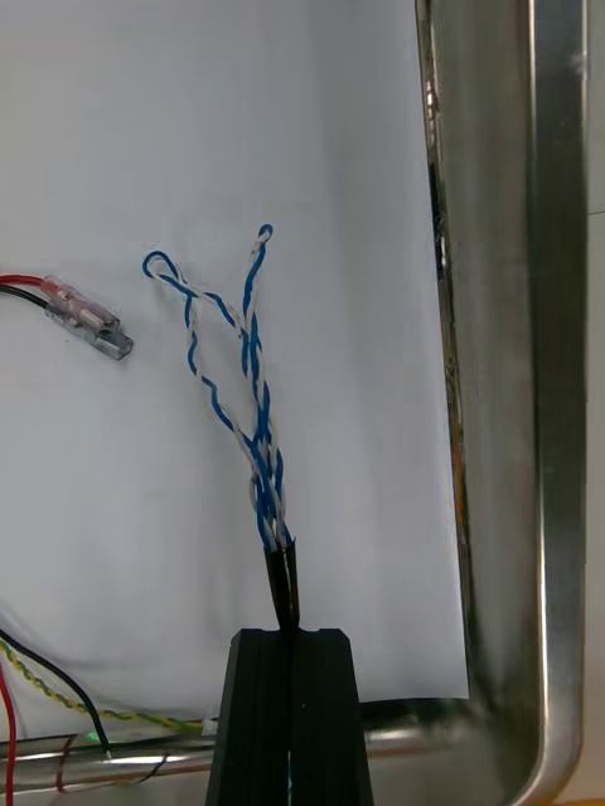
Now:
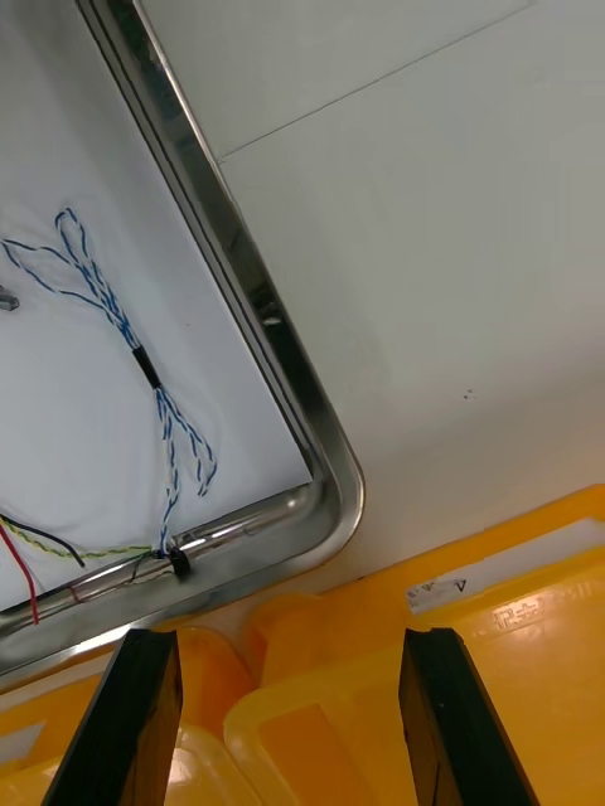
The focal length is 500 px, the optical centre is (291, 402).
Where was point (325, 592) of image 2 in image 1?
out of view
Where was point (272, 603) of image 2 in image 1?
out of view
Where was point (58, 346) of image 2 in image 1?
[169, 426]
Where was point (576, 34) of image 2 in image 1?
out of view
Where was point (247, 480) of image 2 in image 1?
[374, 672]
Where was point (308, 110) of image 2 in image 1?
out of view
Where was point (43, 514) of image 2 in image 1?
[61, 643]
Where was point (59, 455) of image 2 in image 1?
[115, 573]
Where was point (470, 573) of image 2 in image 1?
out of view
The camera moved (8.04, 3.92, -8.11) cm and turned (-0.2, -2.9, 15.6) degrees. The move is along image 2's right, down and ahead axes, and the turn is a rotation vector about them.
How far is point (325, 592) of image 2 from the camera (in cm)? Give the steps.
Same point in image 1: out of view, so can't triangulate
Estimated depth ≈ 26.6 cm
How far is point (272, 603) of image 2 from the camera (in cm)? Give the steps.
Same point in image 1: out of view, so can't triangulate
Estimated depth ≈ 26.4 cm
